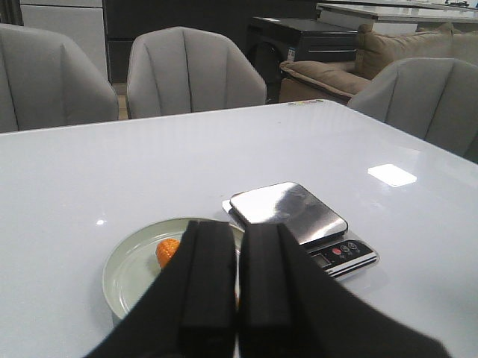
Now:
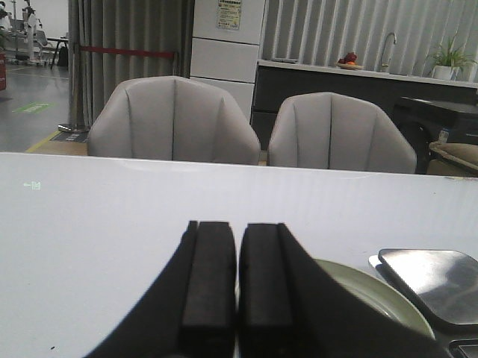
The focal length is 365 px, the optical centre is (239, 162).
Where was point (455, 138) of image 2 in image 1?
[300, 56]
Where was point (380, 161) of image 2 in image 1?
[236, 93]
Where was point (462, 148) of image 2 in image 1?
[306, 65]
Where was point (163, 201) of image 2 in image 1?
[13, 186]
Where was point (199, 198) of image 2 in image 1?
[56, 173]
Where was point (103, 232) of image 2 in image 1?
out of view
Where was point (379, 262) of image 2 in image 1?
[231, 207]
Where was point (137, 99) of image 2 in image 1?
out of view
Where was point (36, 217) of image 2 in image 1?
out of view
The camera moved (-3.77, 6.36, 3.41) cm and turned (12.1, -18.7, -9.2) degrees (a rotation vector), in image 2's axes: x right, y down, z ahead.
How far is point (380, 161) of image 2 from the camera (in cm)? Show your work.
Match in image 1: (236, 93)
Lens distortion: small
With the camera's turn undone = (236, 93) rotated by (-12.1, 18.7, 9.2) degrees = (364, 180)
Shift in y = 180 - 161 = 19 px
Pixels from centre = 180 - 162 = 18 px
Depth = (focal length * move down - pixels from centre * move ahead) / shift = (365 * 6.36 - 18 * 3.41) / 19 = (2321.4 - 61.38) / 19 = 2260.02 / 19 = 118.9 cm
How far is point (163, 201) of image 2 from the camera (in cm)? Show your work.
Match in image 1: (13, 186)
Lens distortion: small
With the camera's turn undone = (13, 186) rotated by (-12.1, 18.7, 9.2) degrees = (144, 233)
Shift in y = 233 - 201 = 32 px
Pixels from centre = 233 - 162 = 71 px
Depth = (focal length * move down - pixels from centre * move ahead) / shift = (365 * 6.36 - 71 * 3.41) / 32 = (2321.4 - 242.11) / 32 = 2079.29 / 32 = 65.0 cm
